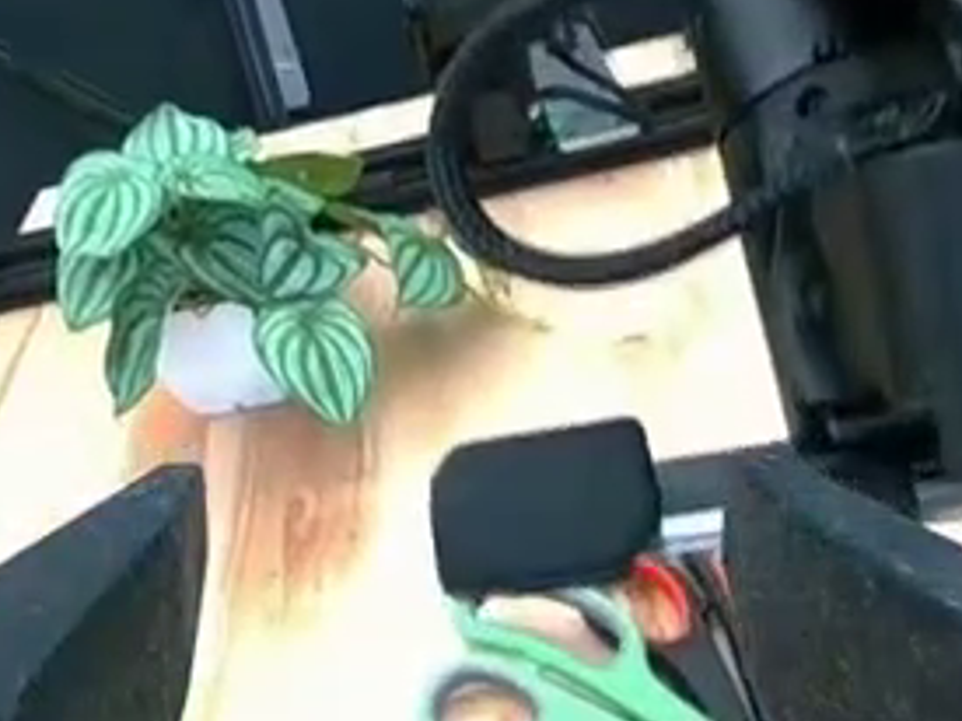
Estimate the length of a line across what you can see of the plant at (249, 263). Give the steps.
True size ≈ 18.5 cm
Endpoints: (62, 254), (460, 274)
Size in pixels = sqrt((460 - 62)^2 + (274 - 254)^2) = 399 px
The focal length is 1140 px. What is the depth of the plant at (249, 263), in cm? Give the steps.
Distance = focal length * true size / size in pixels = 1140 * 18.5 / 399 = 52.9 cm
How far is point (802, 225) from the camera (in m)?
0.197
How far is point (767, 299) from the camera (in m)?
0.210
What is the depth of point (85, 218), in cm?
50.7
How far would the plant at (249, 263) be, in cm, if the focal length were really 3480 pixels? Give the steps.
Distance = focal length * true size / size in pixels = 3480 * 18.5 / 399 = 161.4 cm
